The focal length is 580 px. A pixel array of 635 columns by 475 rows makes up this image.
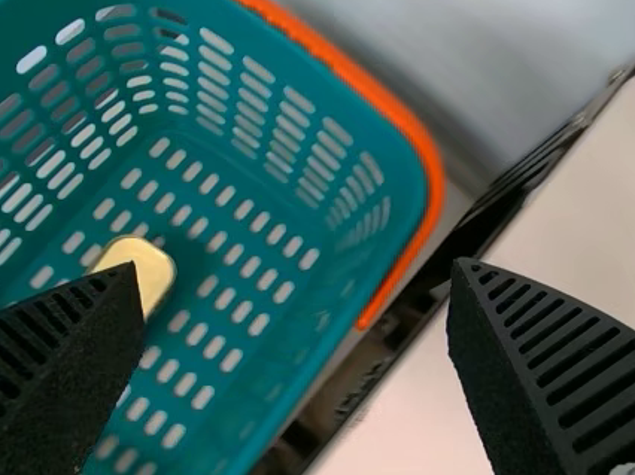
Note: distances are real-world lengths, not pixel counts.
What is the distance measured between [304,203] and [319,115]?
117 mm

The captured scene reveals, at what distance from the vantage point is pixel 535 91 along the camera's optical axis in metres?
0.47

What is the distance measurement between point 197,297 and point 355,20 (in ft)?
0.96

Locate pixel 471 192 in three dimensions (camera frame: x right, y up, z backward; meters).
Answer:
(0.157, 0.045, -0.590)

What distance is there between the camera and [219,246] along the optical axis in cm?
51.0

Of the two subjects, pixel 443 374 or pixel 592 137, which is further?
pixel 592 137

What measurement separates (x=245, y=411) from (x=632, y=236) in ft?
0.80

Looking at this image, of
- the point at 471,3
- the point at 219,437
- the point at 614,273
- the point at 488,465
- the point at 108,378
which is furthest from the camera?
the point at 471,3

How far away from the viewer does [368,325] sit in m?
0.31

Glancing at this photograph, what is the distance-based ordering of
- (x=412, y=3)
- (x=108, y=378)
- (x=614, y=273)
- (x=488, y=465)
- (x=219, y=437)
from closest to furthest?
(x=108, y=378) → (x=488, y=465) → (x=614, y=273) → (x=219, y=437) → (x=412, y=3)

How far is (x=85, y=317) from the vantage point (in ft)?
0.36

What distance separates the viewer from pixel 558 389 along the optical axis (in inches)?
3.47

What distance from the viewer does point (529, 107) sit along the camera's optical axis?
0.48 metres

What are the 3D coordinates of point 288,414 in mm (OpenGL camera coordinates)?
(-14, -88, -284)

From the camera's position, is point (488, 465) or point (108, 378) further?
point (488, 465)

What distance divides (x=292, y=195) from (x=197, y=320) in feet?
0.44

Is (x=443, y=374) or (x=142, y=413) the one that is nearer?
(x=443, y=374)

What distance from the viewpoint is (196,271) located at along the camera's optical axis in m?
0.50

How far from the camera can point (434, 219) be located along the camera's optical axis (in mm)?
323

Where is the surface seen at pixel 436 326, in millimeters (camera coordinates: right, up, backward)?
(58, -44, -282)

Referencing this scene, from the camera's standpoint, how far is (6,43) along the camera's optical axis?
0.34 meters

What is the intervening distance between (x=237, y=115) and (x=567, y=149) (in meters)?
0.25

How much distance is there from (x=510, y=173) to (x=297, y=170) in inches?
7.60
